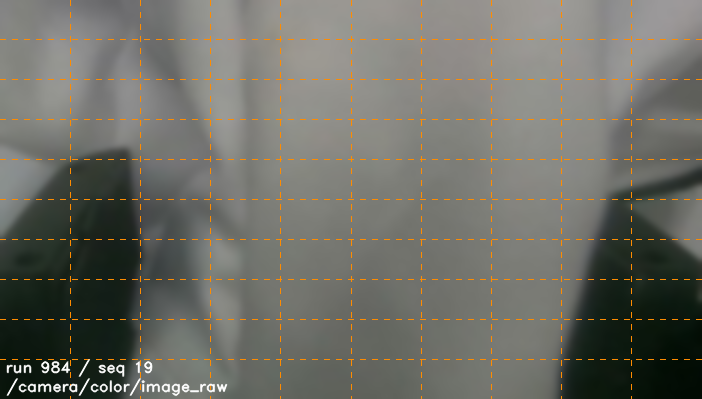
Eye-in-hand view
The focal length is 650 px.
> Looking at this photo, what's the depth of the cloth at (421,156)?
Looks like 69 millimeters.
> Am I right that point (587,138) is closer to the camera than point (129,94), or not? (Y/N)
Y
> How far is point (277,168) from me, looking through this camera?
It's about 71 millimeters away.
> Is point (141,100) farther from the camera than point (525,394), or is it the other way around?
That would be point (141,100).
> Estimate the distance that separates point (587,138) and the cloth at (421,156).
Close to 17 millimeters.
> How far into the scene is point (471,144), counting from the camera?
Around 68 millimeters.
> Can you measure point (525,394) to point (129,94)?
Straight line: 73 millimeters.
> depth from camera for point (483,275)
Roughly 68 millimeters from the viewpoint.
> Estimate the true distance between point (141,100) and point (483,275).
approx 63 millimeters
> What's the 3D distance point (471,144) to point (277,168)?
About 20 millimeters.
